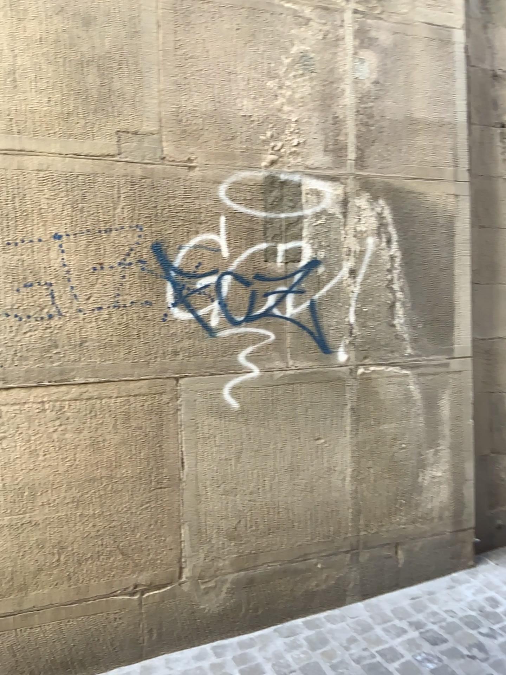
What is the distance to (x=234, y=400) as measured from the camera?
249 cm

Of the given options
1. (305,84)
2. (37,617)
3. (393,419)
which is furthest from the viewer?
(393,419)

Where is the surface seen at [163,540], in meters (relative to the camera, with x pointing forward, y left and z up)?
(2.42, 0.39, -0.88)

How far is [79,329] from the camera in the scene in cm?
226

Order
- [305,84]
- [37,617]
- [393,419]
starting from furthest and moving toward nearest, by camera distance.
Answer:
[393,419], [305,84], [37,617]

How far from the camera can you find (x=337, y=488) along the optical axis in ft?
8.84

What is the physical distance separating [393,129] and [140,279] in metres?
1.41

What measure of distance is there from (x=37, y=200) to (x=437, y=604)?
2.54 m

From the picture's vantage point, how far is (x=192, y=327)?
7.91 feet

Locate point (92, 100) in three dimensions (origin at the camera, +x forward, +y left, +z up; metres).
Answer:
(2.23, 0.64, 0.93)

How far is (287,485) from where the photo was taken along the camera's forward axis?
260 cm

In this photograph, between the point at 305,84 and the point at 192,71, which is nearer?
the point at 192,71

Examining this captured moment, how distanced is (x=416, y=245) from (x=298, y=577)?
1.69 metres

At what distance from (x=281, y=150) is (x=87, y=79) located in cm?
86

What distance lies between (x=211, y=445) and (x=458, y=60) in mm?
2237

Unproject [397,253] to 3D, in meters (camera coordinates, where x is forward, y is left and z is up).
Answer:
(2.73, -0.70, 0.40)

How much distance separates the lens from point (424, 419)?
2.84 meters

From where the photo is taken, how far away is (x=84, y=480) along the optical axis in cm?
229

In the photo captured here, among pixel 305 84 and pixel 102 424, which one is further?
pixel 305 84

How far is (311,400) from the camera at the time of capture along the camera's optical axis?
8.59 feet

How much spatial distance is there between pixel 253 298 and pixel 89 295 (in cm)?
70

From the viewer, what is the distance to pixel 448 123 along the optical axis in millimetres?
2797
